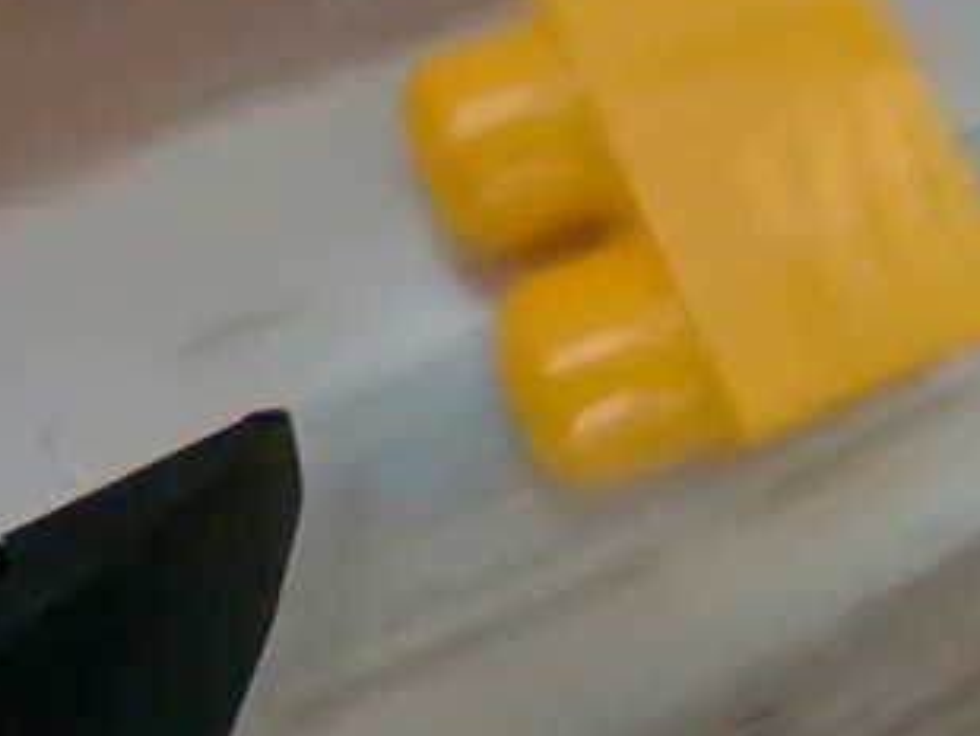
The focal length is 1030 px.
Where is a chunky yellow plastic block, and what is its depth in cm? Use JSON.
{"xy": [692, 125], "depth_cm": 12.5}
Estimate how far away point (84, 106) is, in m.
0.152
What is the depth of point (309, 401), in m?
0.144
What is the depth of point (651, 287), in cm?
12.3
